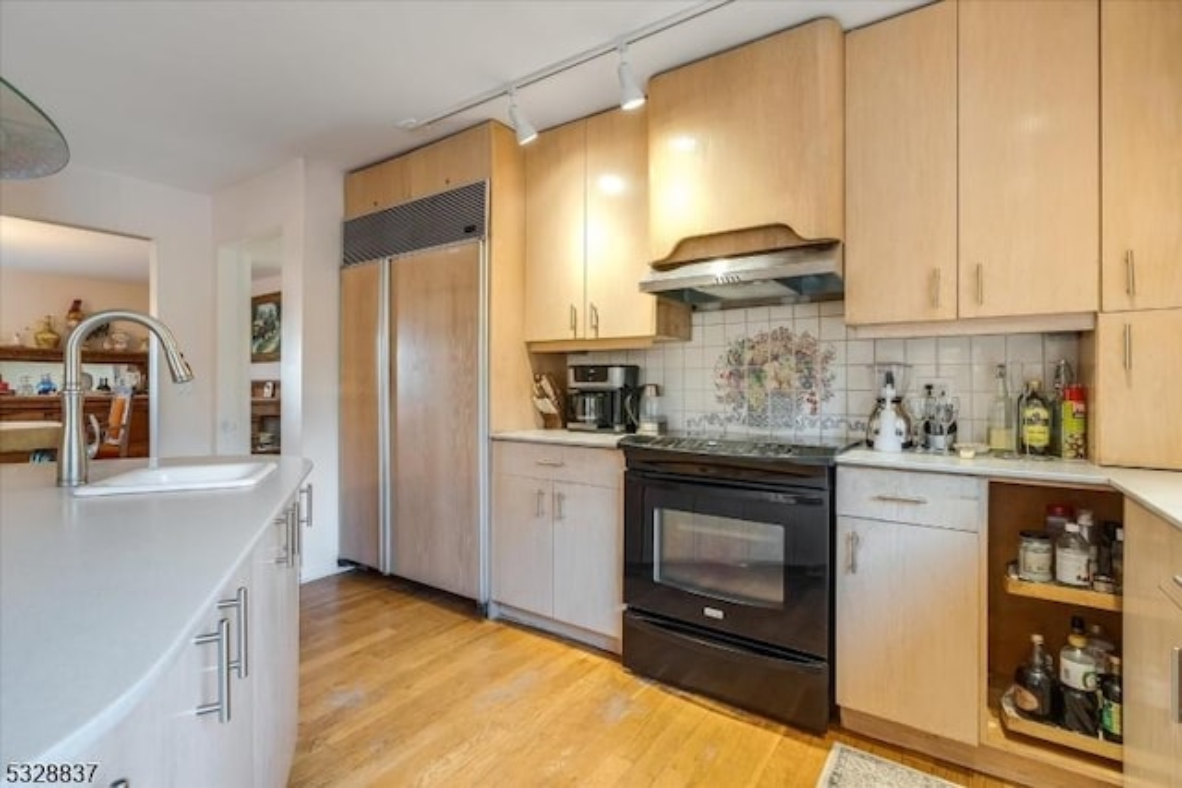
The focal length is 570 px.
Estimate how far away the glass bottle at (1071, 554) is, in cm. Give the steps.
Opposite edges: (1073, 521), (1073, 586)
Real span ≈ 19.0 cm
Span in pixels = 586 - 521 = 65 px
Depth = focal length * real span / span in pixels = 570 * 19.0 / 65 = 166.6 cm
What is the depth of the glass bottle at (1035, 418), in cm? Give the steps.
Opposite edges: (1034, 380), (1035, 455)
Real span ≈ 25.9 cm
Span in pixels = sqrt((1035 - 1034)^2 + (455 - 380)^2) = 75 px
Depth = focal length * real span / span in pixels = 570 * 25.9 / 75 = 196.8 cm
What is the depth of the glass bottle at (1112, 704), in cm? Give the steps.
Opposite edges: (1112, 655), (1111, 742)
Real span ≈ 24.1 cm
Span in pixels = sqrt((1112 - 1111)^2 + (742 - 655)^2) = 87 px
Depth = focal length * real span / span in pixels = 570 * 24.1 / 87 = 157.9 cm
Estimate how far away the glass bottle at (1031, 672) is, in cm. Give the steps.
Opposite edges: (1034, 633), (1034, 720)
Real span ≈ 25.9 cm
Span in pixels = 720 - 633 = 87 px
Depth = focal length * real span / span in pixels = 570 * 25.9 / 87 = 169.7 cm
